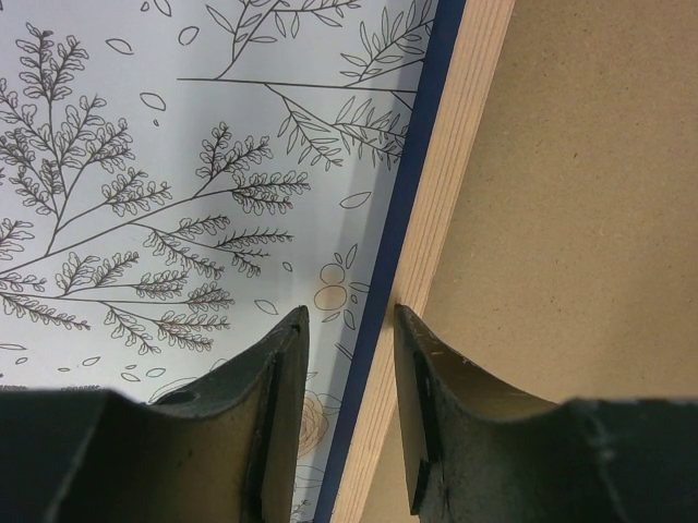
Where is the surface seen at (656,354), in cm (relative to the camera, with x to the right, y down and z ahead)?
(15.5, 4.8, 21.8)

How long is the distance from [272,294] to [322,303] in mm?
20

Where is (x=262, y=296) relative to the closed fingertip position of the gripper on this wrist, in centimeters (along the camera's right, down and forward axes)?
(-3.2, -0.7, 0.7)

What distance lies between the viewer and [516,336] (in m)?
0.19

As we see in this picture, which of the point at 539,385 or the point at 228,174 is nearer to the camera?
the point at 228,174

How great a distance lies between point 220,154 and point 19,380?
0.341 ft

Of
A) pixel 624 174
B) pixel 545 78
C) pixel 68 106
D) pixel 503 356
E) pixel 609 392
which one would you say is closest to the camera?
pixel 68 106

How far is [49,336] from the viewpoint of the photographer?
0.14 metres

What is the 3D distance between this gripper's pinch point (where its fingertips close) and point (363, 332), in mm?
20

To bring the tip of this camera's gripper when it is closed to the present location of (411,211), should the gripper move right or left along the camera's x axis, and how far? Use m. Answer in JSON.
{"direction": "right", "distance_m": 0.020}

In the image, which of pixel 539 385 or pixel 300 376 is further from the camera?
pixel 539 385

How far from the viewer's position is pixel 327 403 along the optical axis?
0.18m

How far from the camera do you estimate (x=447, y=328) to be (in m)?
0.18

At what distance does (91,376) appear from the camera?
15.0cm

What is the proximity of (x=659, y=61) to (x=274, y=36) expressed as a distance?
5.32 inches

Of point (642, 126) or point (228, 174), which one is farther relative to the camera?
point (642, 126)

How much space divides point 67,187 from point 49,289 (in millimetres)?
34

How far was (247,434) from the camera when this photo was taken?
6.3cm

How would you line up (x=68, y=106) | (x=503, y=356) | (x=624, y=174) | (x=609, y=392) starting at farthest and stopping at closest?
(x=609, y=392)
(x=503, y=356)
(x=624, y=174)
(x=68, y=106)

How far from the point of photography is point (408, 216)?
0.14 m

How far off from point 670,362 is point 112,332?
26.5 cm

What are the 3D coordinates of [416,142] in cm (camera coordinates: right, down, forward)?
(1.9, -3.9, 13.7)

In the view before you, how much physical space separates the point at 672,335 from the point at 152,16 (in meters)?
0.26

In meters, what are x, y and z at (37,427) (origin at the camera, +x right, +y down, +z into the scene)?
(-0.024, 0.012, 0.032)

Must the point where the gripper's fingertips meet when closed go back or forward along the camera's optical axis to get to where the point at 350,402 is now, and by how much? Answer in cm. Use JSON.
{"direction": "forward", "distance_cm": 2.2}

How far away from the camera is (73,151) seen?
121 millimetres

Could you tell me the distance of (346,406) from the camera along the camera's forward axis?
178 mm
